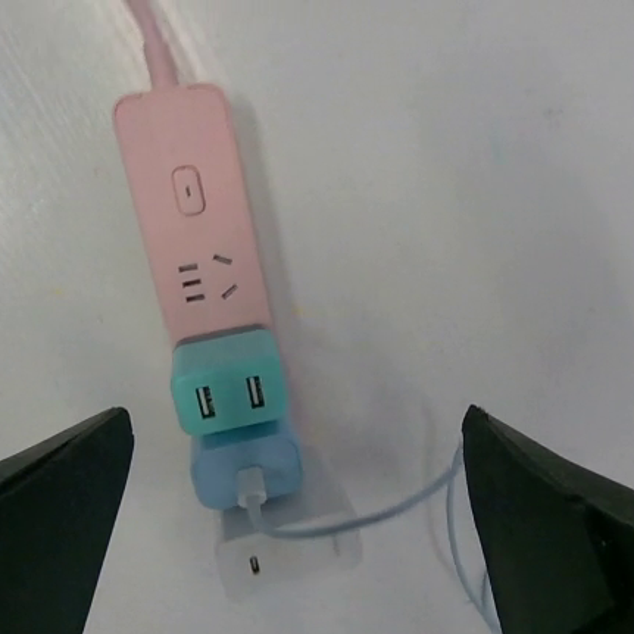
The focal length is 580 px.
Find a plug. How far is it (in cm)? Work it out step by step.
Position in the image: (230, 386)
Edges: (172, 394), (281, 370)
Size in the image = sqrt((281 - 172)^2 + (394 - 370)^2) = 112 px
Real size ≈ 3.9 cm
Distance = focal length * real size / size in the image = 580 * 3.9 / 112 = 20.2 cm
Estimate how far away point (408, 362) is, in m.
0.293
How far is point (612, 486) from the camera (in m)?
0.093
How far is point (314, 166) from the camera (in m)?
0.254
